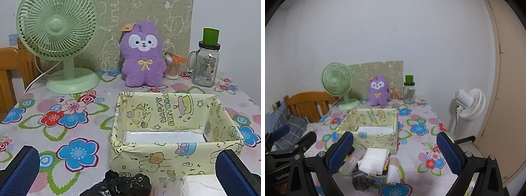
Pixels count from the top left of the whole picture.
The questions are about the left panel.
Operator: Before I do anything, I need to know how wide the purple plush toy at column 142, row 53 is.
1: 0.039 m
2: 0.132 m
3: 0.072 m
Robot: 2
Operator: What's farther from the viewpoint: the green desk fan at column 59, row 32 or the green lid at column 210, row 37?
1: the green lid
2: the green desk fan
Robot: 1
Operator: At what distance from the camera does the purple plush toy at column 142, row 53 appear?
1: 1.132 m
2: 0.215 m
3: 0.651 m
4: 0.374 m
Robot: 3
